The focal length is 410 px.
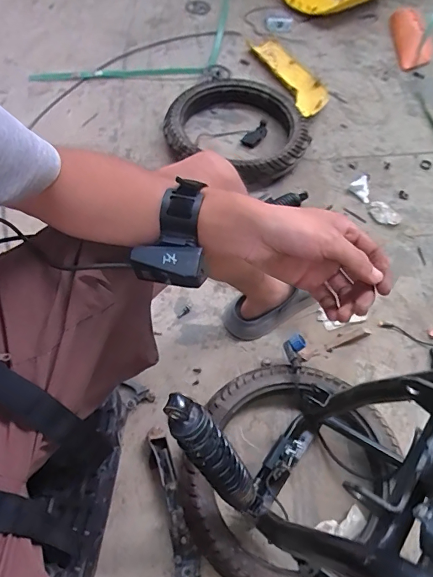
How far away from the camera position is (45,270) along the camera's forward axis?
0.43 m

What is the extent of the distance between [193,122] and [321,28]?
0.56 meters

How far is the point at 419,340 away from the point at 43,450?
0.73 meters

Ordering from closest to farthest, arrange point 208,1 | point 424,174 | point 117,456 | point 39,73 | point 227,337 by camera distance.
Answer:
point 117,456 < point 227,337 < point 424,174 < point 39,73 < point 208,1

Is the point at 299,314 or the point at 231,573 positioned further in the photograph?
the point at 299,314

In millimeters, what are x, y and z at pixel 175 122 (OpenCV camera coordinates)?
(-100, -409, 1050)

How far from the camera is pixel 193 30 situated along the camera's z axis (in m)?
1.31

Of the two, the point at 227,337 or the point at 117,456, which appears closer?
the point at 117,456

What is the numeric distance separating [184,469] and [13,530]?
32.0 cm

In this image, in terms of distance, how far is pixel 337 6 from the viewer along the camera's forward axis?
1.25 m

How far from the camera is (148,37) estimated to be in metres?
1.26

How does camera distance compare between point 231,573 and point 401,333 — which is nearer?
point 231,573

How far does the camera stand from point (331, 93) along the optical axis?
46.56 inches

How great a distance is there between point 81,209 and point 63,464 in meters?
0.34

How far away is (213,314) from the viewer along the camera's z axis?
0.86m

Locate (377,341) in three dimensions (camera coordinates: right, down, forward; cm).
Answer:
(33.6, 11.1, 85.0)

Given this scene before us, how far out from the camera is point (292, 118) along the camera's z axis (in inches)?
42.81

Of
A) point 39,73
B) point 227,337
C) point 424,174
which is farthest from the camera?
point 39,73

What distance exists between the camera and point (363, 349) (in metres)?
0.83

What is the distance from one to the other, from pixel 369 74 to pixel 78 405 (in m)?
1.24

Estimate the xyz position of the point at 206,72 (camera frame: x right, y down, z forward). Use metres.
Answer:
(-0.027, -0.595, 1.180)

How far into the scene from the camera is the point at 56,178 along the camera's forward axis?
401 millimetres

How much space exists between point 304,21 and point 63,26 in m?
0.74
